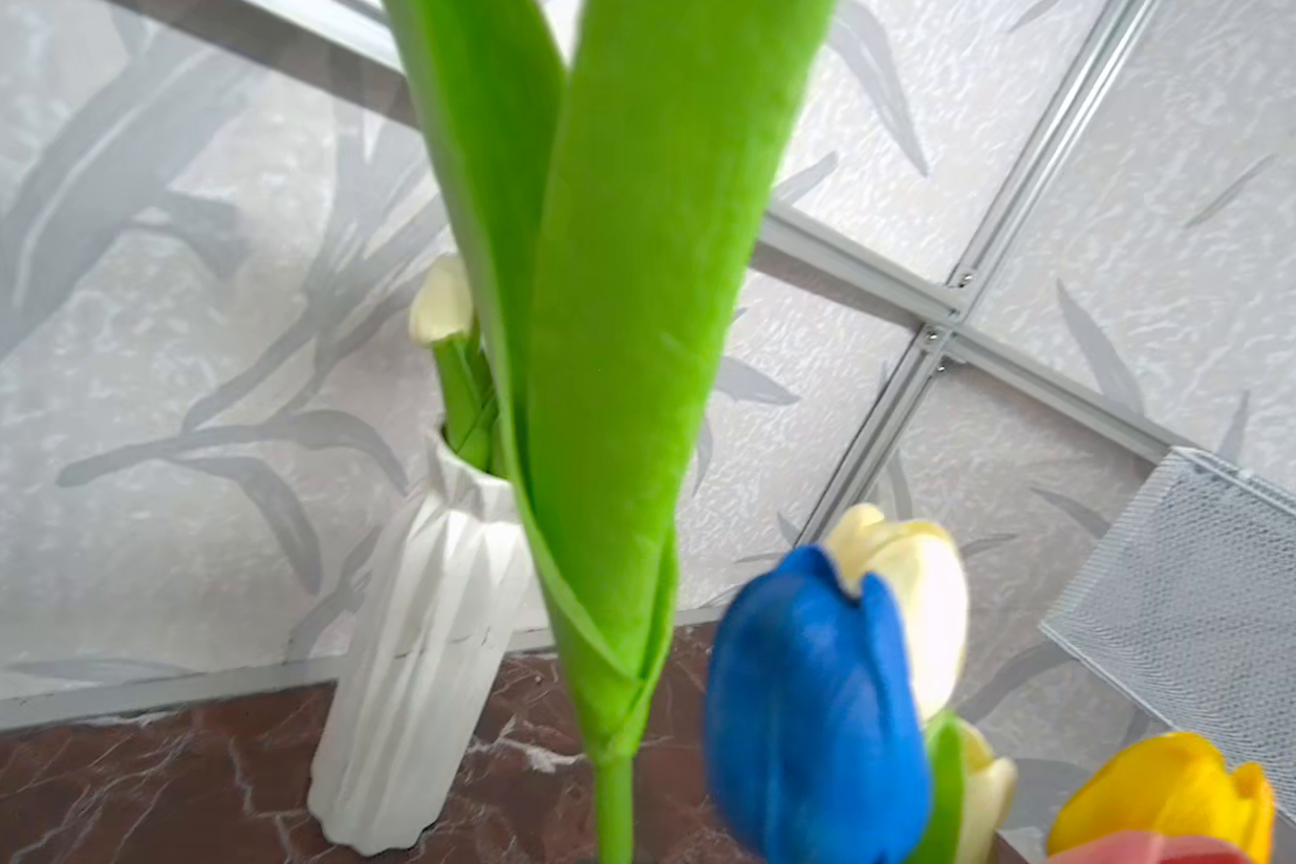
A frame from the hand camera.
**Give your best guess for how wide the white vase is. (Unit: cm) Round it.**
8 centimetres

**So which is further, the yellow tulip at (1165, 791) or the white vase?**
the white vase

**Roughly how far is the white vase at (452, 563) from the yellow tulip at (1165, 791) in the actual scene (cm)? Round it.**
27 centimetres

